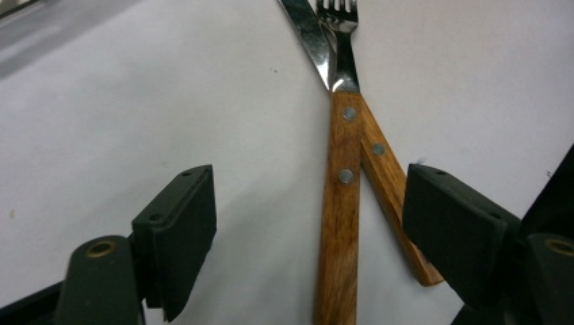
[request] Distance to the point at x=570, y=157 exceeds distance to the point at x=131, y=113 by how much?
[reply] 0.028 meters
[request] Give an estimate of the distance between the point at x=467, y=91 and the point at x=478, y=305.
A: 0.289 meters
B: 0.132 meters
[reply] B: 0.132 meters
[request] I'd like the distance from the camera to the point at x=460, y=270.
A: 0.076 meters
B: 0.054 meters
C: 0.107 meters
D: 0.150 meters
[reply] A: 0.076 meters
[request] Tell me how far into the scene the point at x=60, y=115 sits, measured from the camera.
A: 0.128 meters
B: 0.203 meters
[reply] A: 0.128 meters
